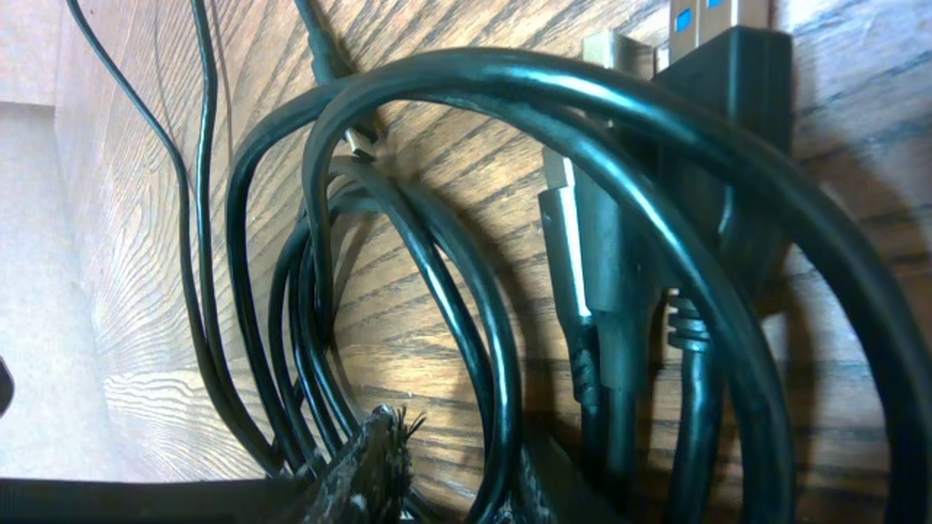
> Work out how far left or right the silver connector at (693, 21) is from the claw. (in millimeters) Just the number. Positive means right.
32
